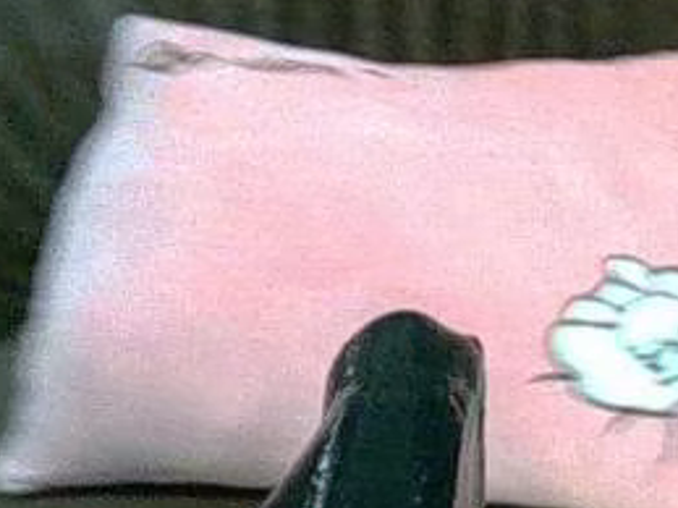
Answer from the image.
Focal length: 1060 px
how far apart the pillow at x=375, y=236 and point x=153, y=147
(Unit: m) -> 0.131m
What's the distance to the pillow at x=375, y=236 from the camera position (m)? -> 0.485m
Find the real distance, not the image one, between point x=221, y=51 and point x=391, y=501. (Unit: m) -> 0.528m
